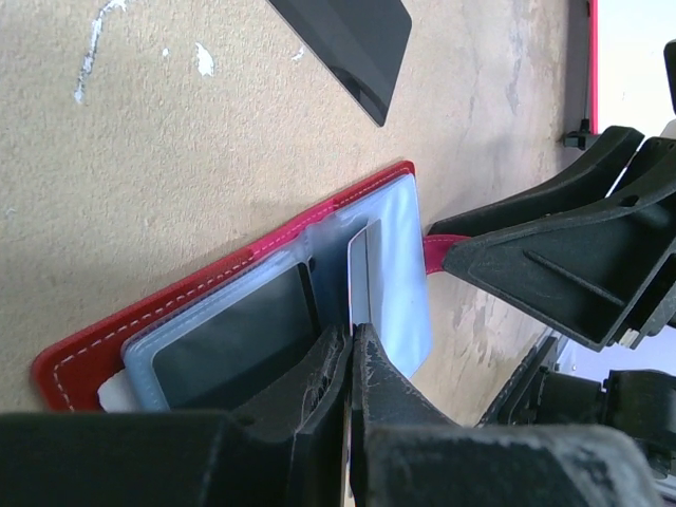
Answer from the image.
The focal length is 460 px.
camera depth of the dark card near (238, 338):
13.1 centimetres
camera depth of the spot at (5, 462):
3.2 centimetres
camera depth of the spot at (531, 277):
19.5 centimetres
